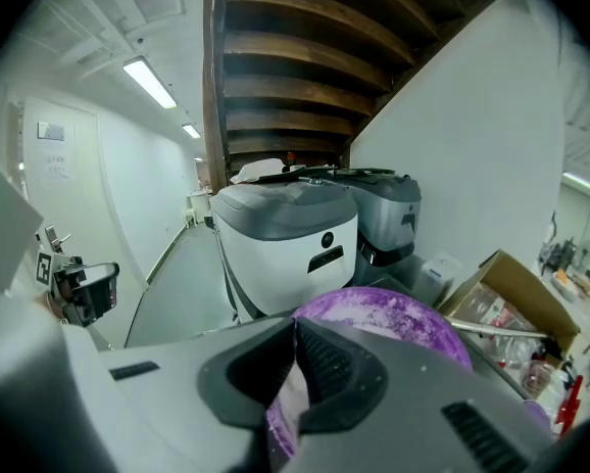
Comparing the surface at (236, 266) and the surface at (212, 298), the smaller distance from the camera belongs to the surface at (236, 266).
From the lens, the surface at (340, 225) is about 48.2 cm away.
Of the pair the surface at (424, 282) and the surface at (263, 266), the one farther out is the surface at (424, 282).
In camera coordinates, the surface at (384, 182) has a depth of 72.5 cm.
